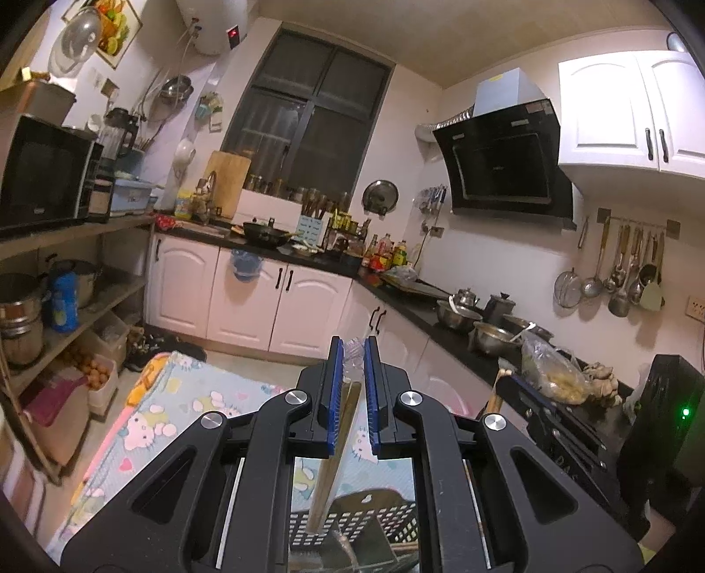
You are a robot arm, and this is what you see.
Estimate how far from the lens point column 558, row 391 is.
Approximately 0.47 meters.

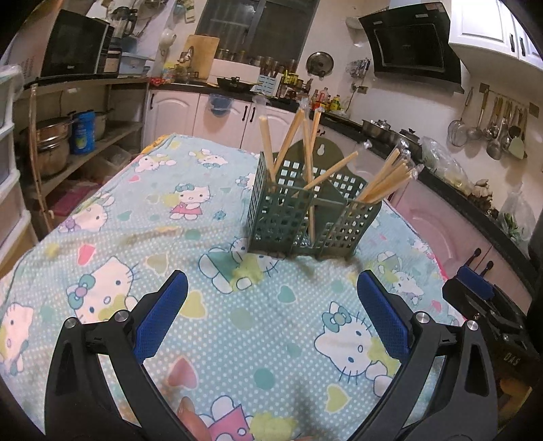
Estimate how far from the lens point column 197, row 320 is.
Approximately 0.18 meters.

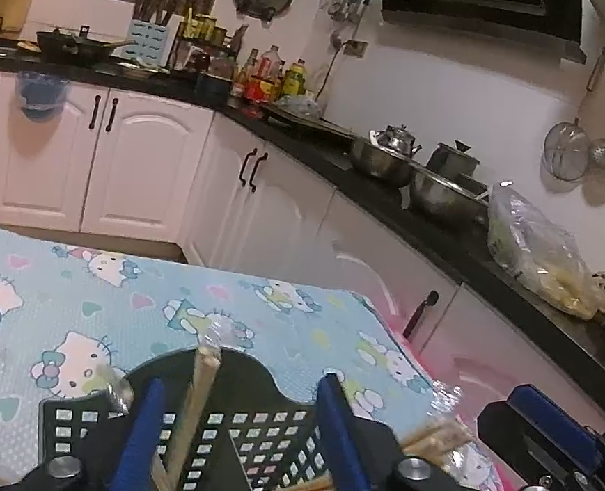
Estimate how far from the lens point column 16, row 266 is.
Approximately 0.45 meters.

